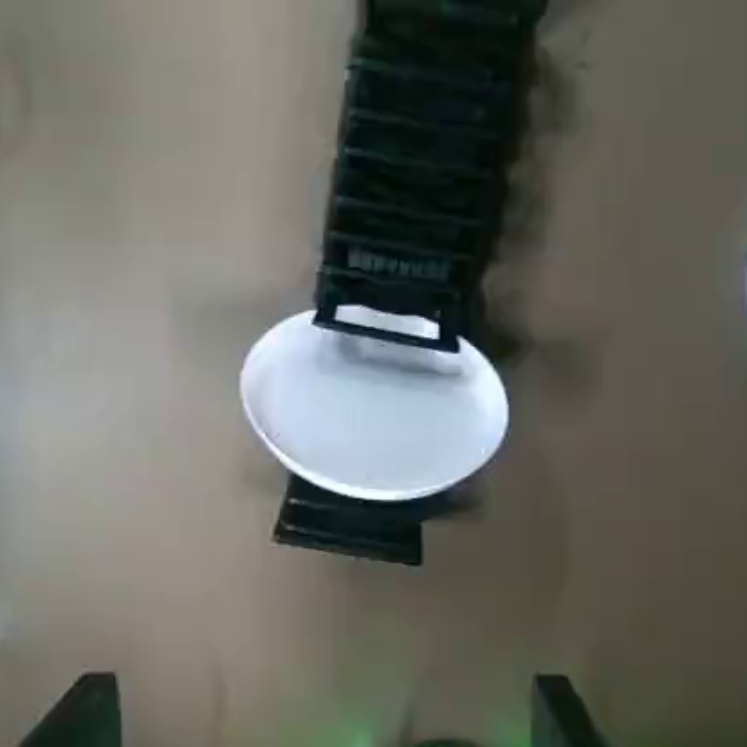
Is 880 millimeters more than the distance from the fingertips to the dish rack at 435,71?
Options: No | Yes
Yes
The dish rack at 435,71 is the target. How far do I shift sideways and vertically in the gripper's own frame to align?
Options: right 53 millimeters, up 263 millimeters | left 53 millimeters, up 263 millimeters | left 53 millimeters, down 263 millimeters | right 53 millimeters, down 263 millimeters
right 53 millimeters, up 263 millimeters
